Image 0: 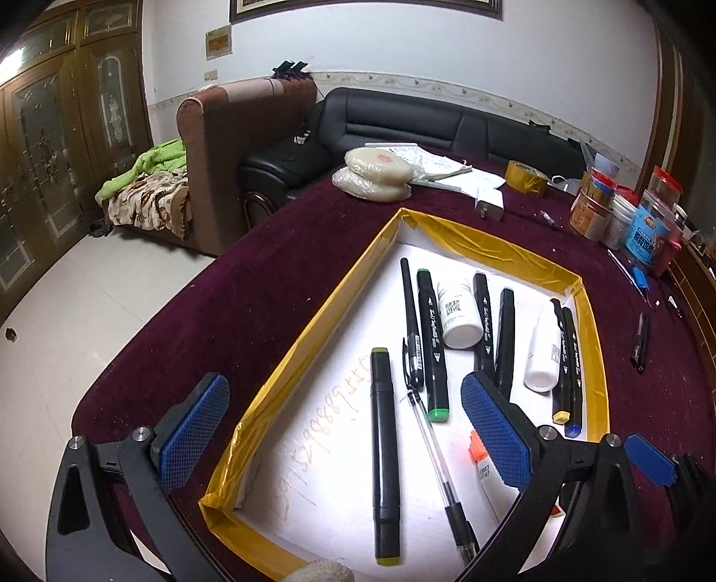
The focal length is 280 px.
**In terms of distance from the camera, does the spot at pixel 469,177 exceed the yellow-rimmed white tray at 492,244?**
Yes.

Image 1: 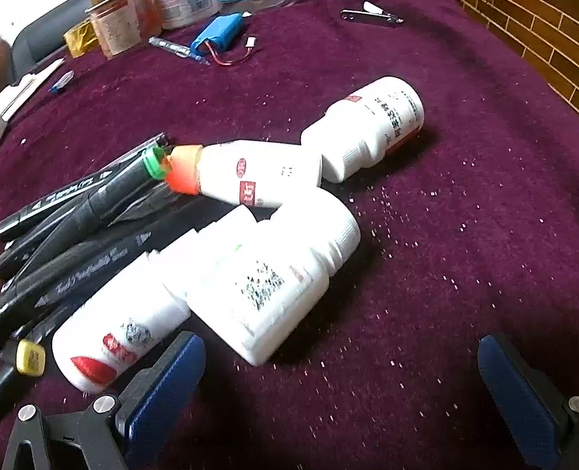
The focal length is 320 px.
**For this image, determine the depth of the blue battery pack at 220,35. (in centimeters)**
24.8 cm.

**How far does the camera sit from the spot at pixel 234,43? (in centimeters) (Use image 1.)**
26.4 cm.

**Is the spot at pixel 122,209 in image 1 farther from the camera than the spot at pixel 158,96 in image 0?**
No.

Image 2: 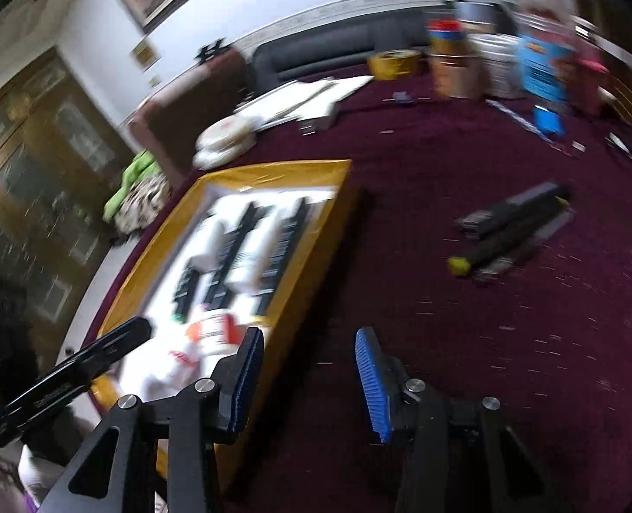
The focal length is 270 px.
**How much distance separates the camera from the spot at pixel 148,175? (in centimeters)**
179.8 cm.

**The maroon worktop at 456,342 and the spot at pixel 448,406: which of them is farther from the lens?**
The maroon worktop at 456,342.

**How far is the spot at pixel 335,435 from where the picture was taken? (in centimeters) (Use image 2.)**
14.9 cm.

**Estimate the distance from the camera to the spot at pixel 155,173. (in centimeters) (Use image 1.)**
13.1 cm.

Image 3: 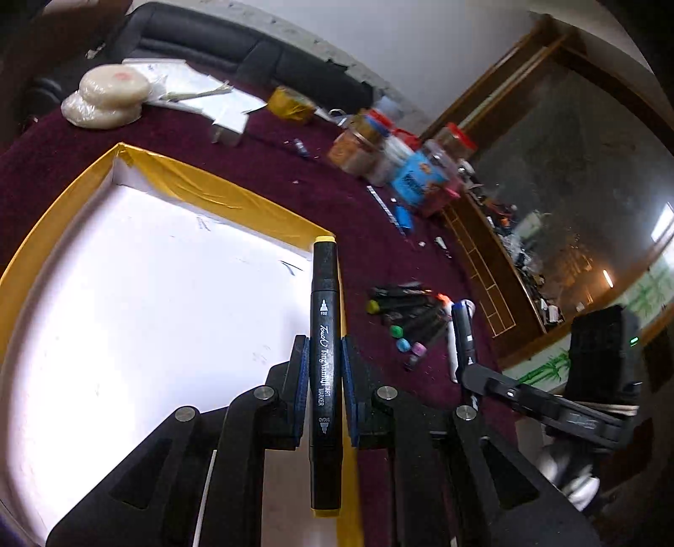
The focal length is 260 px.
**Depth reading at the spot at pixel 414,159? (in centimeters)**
49.5 cm.

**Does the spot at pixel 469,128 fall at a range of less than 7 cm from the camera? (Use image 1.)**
No.

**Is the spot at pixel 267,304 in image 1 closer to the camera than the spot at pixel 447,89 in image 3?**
Yes.

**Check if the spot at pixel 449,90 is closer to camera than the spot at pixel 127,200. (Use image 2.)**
Yes.

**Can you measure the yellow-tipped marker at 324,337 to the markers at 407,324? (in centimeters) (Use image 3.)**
22.3 cm.

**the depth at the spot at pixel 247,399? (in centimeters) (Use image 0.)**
16.8 cm.

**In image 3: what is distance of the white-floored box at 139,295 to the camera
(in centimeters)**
14.5 cm.

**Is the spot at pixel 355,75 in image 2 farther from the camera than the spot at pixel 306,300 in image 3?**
Yes.

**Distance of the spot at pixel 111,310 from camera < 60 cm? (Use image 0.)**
No.

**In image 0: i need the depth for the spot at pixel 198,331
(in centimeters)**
20.3 cm.

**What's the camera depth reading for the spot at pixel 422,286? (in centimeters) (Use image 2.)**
19.3 cm.

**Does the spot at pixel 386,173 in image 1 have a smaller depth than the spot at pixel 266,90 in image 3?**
Yes.

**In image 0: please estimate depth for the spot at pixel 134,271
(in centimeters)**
131.4 cm.

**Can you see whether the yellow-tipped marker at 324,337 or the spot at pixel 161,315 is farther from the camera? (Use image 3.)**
The spot at pixel 161,315.

